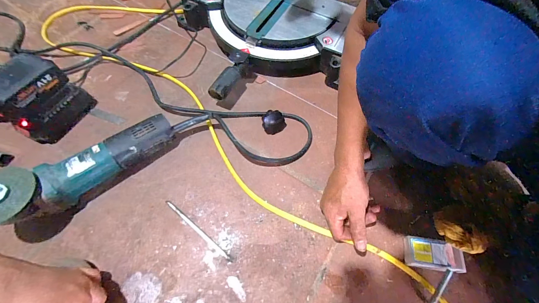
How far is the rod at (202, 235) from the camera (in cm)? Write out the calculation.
Opposite edges: (166, 202), (231, 261)
True span ≈ 15.0 cm
Span in pixels = √((231 - 166)² + (261 - 202)²) = 88 px
Focal length ≈ 270 px
Depth = focal length · true span / span in pixels = 270 · 15.0 / 88 = 46.0 cm
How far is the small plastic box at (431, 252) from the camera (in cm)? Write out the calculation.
Opposite edges: (404, 250), (464, 259)
True span ≈ 10.1 cm
Span in pixels = √((464 - 404)² + (259 - 250)²) = 61 px
Depth = focal length · true span / span in pixels = 270 · 10.1 / 61 = 44.7 cm
